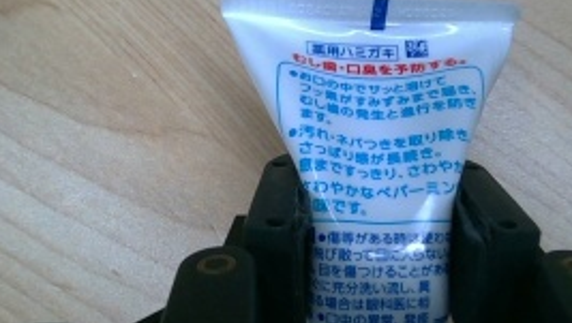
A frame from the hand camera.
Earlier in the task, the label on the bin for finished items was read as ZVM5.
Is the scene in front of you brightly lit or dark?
Bright

What is the distance between the camera and the white toothpaste tube @ (x=373, y=120), in m?
0.083 meters

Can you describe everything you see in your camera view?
A white toothpaste tube with blue and red Japanese printing sits between my two black gripper fingers. Behind it is a pale surface with a wood grain pattern.

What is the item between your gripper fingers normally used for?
Brushing and cleaning teeth

Along the viewing direction, how far away is the spot at (x=157, y=283), in m?
0.127 meters

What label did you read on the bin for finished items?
The bin for finished items was labelled ZVM5.

